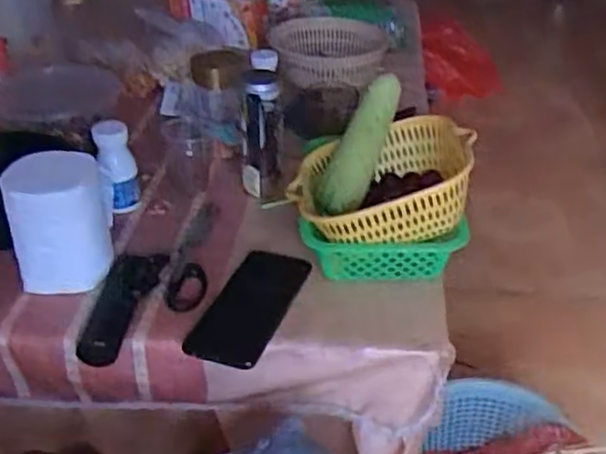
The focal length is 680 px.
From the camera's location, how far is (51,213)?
69.3 cm

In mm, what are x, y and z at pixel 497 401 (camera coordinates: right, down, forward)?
(265, 235, 907)

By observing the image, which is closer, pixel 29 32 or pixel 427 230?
pixel 427 230

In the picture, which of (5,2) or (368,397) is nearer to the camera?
(368,397)

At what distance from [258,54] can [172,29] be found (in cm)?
25.0

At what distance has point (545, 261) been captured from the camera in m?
1.52

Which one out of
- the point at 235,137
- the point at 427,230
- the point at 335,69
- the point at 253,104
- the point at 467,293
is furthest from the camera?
the point at 467,293

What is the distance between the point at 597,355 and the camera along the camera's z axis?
3.923 ft

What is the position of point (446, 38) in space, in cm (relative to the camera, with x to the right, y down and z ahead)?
(42.6, -55.9, 194.2)

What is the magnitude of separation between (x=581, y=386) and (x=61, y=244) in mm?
926

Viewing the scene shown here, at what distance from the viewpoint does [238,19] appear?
1276 millimetres

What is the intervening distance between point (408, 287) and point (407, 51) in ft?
2.06

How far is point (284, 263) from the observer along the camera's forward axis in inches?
29.96

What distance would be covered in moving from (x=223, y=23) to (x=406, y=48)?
1.136 feet

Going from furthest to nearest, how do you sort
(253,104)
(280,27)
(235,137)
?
(280,27), (235,137), (253,104)

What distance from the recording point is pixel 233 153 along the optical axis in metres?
0.97

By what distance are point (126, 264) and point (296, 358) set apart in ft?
0.72

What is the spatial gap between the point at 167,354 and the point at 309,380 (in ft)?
0.47

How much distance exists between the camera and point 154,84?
44.88 inches

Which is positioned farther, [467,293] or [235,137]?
[467,293]

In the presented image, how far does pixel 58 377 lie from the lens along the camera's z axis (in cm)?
72.8

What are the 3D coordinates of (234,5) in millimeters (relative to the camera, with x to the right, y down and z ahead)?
(-123, -411, 1257)

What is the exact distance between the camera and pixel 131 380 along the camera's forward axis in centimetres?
72.1
